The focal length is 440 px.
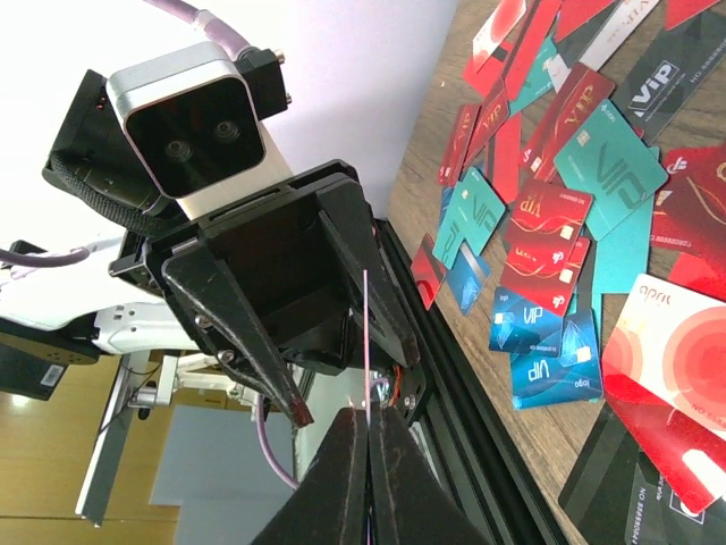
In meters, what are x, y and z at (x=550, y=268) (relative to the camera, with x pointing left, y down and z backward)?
(-0.134, -0.003, -0.312)

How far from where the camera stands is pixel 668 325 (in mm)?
222

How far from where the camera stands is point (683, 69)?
0.803 feet

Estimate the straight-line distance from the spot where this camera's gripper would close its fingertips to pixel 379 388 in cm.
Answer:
47.6

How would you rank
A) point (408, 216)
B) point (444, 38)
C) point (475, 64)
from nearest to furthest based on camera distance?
point (475, 64), point (408, 216), point (444, 38)

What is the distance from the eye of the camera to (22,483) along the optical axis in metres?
2.714

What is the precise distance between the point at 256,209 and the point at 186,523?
12.228ft

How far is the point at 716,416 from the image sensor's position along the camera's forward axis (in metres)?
0.193

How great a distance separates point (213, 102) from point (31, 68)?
24.55 inches

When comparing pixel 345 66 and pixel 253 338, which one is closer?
pixel 253 338

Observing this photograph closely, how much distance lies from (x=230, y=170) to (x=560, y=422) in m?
0.247

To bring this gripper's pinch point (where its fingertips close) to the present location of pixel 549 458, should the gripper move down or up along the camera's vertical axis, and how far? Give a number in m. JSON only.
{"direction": "down", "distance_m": 0.085}

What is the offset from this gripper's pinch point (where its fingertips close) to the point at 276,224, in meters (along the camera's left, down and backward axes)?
(0.037, -0.054, -0.089)

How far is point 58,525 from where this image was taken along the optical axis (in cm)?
269.3

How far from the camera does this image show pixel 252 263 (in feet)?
0.628

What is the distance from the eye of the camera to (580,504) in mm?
253

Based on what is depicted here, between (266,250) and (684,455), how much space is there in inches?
8.36

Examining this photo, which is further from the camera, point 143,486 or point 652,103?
point 143,486

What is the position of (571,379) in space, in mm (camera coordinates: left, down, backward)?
(-132, 67, -277)

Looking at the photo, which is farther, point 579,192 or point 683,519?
point 579,192

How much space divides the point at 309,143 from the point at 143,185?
50.4 centimetres

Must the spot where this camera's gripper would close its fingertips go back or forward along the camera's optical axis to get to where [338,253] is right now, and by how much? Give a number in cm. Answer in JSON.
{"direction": "forward", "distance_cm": 7.9}

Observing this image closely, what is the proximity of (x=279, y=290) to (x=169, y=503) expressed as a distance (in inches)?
148.64

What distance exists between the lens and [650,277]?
0.779 ft

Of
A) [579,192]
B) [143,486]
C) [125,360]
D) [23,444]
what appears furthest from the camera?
[143,486]

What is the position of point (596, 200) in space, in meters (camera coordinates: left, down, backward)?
(-0.152, -0.046, -0.283)

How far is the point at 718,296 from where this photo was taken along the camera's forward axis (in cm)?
20.3
